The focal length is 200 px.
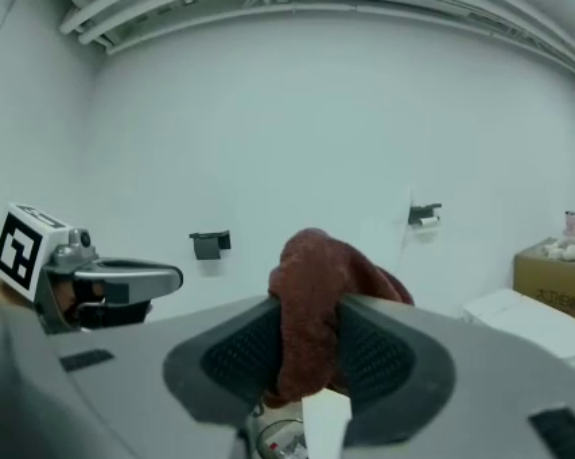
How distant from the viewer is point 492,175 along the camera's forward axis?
3.017ft

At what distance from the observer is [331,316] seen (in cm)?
10.0

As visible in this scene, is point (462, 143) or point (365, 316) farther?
point (462, 143)

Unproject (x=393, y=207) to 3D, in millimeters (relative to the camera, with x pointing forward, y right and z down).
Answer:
(991, 570, -104)

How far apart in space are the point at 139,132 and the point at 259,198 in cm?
91.5

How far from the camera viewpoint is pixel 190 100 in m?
1.018

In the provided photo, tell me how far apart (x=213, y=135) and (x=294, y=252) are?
113.9cm

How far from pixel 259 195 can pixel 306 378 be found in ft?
3.209

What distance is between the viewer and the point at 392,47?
894mm

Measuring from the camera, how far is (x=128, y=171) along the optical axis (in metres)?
1.076

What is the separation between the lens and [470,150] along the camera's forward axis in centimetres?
91.8

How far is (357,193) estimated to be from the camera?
0.998 m

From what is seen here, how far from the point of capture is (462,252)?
3.222ft

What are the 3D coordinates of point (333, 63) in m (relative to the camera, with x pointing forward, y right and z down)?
(0.939, 0.259, -0.985)

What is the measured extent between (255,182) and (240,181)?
0.265 ft

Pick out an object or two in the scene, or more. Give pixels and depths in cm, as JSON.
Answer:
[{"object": "cloth", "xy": [322, 281], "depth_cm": 10.2}]

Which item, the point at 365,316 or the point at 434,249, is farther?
the point at 434,249

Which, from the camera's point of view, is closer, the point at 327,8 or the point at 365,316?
the point at 365,316
